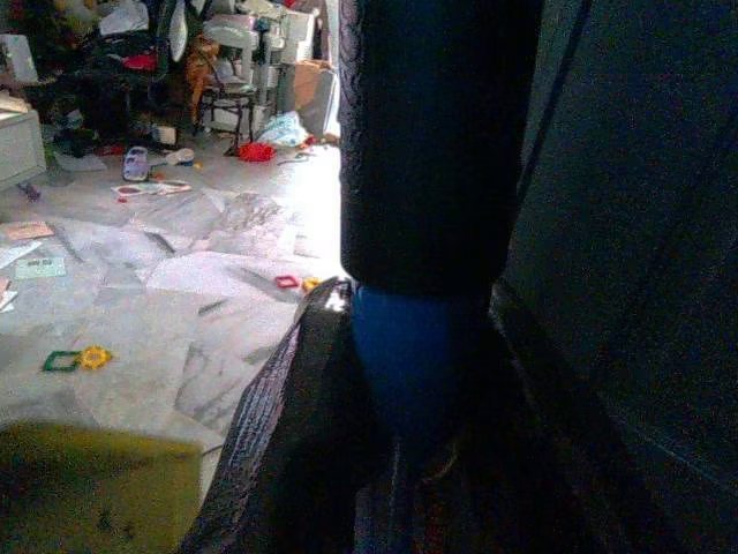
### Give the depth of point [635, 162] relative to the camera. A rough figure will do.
0.36 m.

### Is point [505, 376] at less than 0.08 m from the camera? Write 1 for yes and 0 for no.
1

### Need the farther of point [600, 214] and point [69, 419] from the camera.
Point [69, 419].

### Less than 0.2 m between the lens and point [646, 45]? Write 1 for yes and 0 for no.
0

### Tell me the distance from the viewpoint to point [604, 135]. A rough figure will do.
0.37 m.

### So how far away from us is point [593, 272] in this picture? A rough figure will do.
0.40 m.

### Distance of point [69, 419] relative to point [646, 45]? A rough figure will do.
1.20 m.

